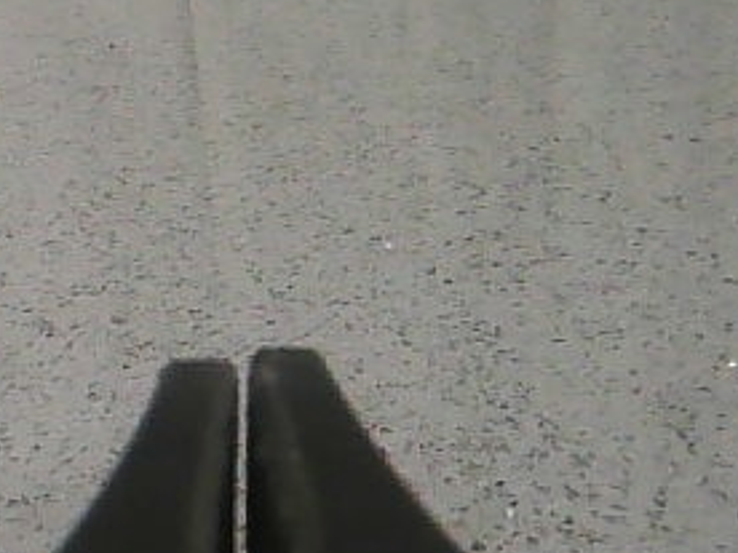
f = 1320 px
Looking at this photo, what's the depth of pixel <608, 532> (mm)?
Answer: 296 mm
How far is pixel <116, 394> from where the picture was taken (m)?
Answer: 0.340 m
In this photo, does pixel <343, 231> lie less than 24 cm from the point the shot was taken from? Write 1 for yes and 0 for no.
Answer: 0
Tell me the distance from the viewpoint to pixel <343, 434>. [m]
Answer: 0.104 m
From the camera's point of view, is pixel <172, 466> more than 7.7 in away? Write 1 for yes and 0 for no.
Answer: 0
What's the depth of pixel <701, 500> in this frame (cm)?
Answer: 30.5 cm
